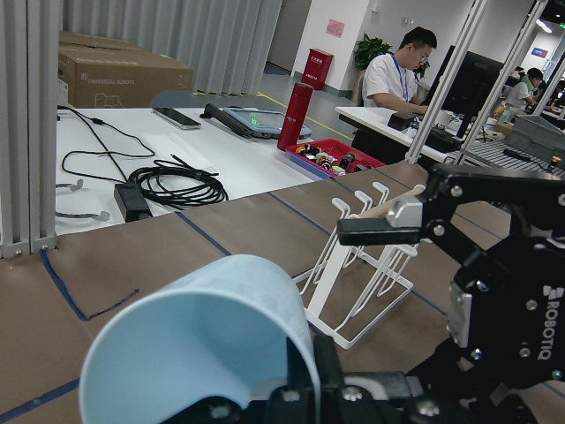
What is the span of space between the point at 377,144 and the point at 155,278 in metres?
1.725

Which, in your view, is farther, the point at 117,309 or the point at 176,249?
the point at 176,249

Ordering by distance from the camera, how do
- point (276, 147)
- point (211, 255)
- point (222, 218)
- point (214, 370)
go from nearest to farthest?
point (214, 370) < point (211, 255) < point (222, 218) < point (276, 147)

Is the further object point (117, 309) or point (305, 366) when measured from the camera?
point (117, 309)

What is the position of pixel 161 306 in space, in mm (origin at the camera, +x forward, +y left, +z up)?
(182, 54, -41)

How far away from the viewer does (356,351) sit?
560 millimetres

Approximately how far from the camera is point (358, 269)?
2.417 feet

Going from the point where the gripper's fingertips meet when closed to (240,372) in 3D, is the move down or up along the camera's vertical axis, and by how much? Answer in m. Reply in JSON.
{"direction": "down", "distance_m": 0.021}

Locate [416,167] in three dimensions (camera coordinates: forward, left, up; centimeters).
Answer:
(138.8, -44.6, 15.7)

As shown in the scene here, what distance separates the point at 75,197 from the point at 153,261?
0.328 meters

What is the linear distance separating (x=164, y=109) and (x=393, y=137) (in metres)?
1.081

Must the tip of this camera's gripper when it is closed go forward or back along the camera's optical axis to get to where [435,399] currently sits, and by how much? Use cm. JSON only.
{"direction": "back", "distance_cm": 5.3}

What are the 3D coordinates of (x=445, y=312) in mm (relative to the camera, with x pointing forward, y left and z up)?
(701, -275, -169)

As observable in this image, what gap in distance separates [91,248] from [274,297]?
505mm

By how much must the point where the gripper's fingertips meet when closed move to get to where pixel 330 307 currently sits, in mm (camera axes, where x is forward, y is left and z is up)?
(463, -57, -86)

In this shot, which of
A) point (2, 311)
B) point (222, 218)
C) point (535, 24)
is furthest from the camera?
point (535, 24)

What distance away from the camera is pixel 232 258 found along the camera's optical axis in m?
0.197

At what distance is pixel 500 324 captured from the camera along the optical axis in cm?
19.1

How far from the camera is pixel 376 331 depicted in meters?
0.607

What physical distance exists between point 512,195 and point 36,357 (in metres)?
0.455

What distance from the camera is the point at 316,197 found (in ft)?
3.133

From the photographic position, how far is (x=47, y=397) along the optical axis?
0.388 meters

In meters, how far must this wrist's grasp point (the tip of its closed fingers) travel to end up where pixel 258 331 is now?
0.053

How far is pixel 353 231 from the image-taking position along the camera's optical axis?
0.180 metres

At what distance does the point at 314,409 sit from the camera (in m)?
0.111

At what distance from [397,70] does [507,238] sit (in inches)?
104.75
